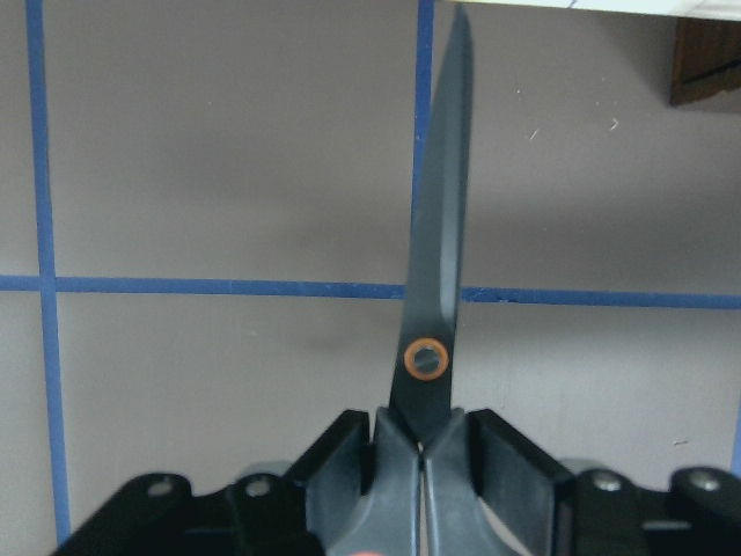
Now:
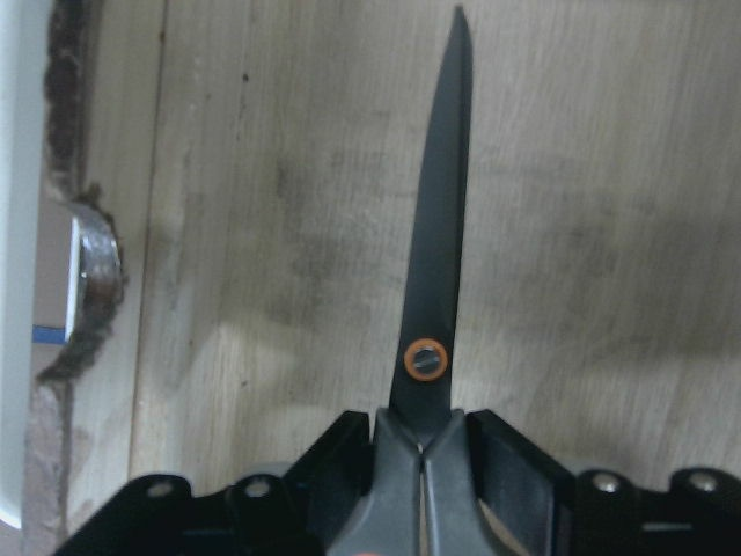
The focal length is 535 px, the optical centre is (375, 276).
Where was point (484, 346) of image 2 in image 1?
out of view
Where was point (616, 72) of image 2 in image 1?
out of view
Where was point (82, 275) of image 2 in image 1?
out of view
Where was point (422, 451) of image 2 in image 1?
moved
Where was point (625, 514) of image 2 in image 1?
on the gripper
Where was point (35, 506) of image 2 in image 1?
out of view
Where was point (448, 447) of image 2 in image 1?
moved
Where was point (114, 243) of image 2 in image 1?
out of view
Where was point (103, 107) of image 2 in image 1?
out of view
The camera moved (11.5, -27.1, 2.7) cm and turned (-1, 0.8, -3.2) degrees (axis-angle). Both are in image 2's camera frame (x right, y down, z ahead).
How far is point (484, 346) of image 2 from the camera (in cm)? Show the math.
In image 1: out of view, so can't triangulate
Estimated depth ~ 17.4 cm
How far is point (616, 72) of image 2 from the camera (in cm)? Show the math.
In image 1: out of view, so can't triangulate
Estimated depth ~ 16.2 cm
